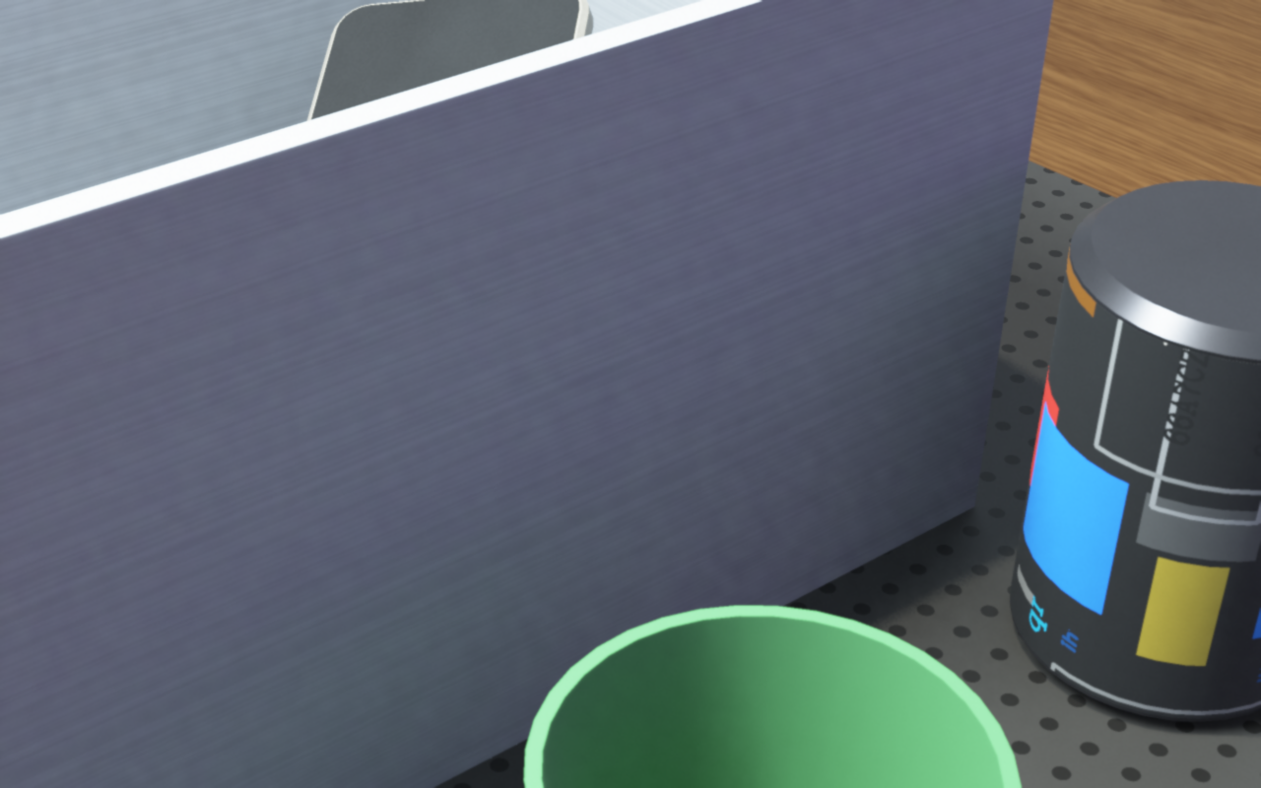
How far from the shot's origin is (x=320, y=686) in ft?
1.39

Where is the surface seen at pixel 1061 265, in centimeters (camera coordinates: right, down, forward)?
(13.9, -4.1, 66.0)

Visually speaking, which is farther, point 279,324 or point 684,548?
point 684,548

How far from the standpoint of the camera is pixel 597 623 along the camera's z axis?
0.47m

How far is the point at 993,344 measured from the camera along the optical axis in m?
0.52

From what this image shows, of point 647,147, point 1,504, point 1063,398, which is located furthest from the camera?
point 1063,398

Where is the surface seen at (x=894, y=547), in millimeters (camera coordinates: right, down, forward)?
(69, 40, 538)

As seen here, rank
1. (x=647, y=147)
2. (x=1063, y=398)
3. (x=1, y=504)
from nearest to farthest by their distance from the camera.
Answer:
(x=1, y=504) < (x=647, y=147) < (x=1063, y=398)

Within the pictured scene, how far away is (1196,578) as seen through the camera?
1.501 feet

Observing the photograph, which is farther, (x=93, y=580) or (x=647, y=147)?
(x=647, y=147)

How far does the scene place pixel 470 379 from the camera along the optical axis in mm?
409

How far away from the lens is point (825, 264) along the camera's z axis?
0.46 metres

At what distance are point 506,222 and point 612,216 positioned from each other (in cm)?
2.7

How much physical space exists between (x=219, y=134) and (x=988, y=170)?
0.732 feet

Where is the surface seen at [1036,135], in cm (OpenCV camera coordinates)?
(40.6, -25.8, 204.6)

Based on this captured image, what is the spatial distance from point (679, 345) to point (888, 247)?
62 millimetres

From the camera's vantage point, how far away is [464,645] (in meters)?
0.45

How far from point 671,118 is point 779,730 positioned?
123 millimetres

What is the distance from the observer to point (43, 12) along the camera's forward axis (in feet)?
1.73

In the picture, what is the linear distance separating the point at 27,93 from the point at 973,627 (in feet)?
0.92

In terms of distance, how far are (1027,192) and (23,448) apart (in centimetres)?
43.1

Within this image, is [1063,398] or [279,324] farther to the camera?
[1063,398]

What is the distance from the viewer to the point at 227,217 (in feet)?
1.16
